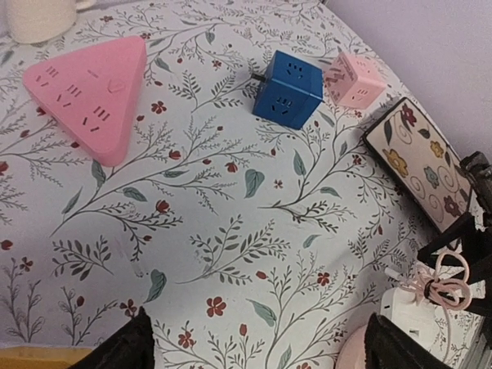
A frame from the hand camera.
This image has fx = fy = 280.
Point the gripper at the blue cube seen at (289, 96): going by the camera picture, up or down?
(A) up
(B) down
Answer: (A)
Which way in the onboard image, up or down, gets the tool pointing at the pink block seen at (355, 83)?
(A) up
(B) down
Answer: (A)
Which direction and how far sideways to align the fingertips with the blue cube seen at (289, 96)?
(A) 3.0 centimetres left
(B) 3.0 centimetres right
Answer: (B)
The pink block seen at (355, 83) is how far from the camera?
(A) 20.0 centimetres
(B) 33.0 centimetres
Answer: (B)
How far is the pink block seen at (355, 83) laterally from where the fingertips are?
(A) 12.4 centimetres right
(B) 12.4 centimetres left
Answer: (A)
Tell me whether the jaws would still fall short of the blue cube seen at (289, 96) once pushed 49 centimetres along their axis.
(A) Yes
(B) No
Answer: (B)
